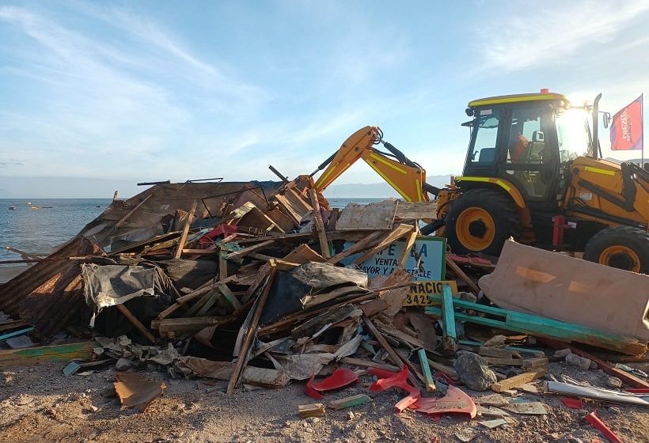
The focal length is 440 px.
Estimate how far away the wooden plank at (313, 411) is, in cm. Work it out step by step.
Edges: (297, 411), (325, 409)
Physical span ≈ 23.7 cm
Span in the image = √((325 - 297)² + (411 - 409)²) = 28 px
Depth = focal length × physical span / span in the image = 440 × 23.7 / 28 = 372.4 cm
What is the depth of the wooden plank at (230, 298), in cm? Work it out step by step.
Edges: (218, 283), (240, 308)
Physical span ≈ 43.0 cm
Span in the image = √((240 - 218)² + (308 - 283)²) = 33 px
Depth = focal length × physical span / span in the image = 440 × 43.0 / 33 = 573.3 cm
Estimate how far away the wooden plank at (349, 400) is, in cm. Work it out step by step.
Edges: (328, 407), (370, 397)
Physical span ≈ 38.3 cm
Span in the image = √((370 - 328)² + (407 - 397)²) = 43 px
Depth = focal length × physical span / span in the image = 440 × 38.3 / 43 = 391.9 cm
